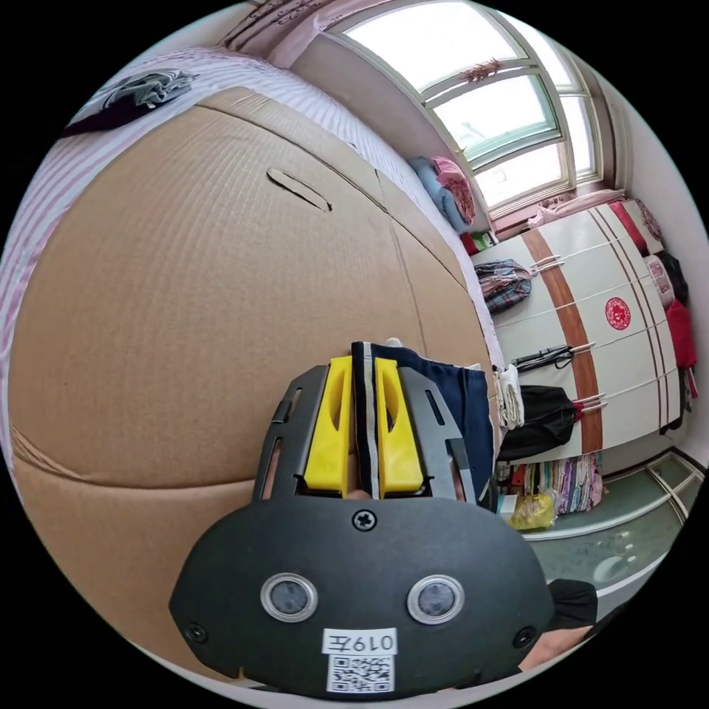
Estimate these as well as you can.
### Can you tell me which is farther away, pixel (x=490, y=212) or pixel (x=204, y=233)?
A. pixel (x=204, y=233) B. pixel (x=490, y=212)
B

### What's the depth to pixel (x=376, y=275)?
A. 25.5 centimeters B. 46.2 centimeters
B

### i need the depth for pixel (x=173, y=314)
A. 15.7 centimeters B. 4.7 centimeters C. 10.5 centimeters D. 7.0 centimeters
A

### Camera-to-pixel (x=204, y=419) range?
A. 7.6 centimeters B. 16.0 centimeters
B

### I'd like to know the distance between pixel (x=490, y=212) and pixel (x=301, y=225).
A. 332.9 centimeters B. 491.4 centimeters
B

